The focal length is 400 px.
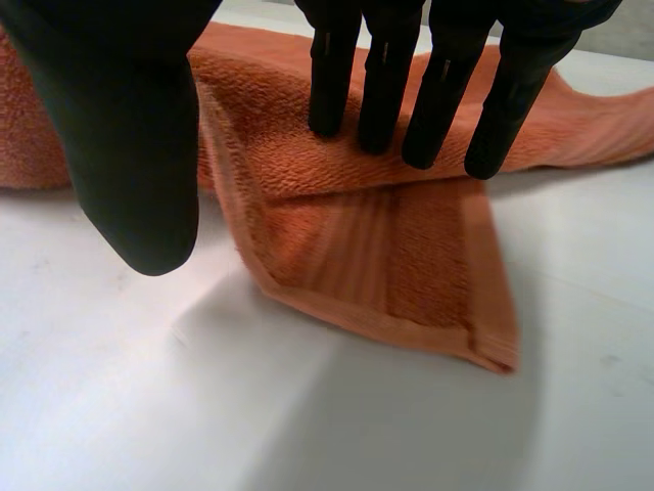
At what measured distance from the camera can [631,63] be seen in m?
0.493

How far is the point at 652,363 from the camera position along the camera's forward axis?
15.8 cm

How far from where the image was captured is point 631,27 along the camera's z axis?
0.513 meters
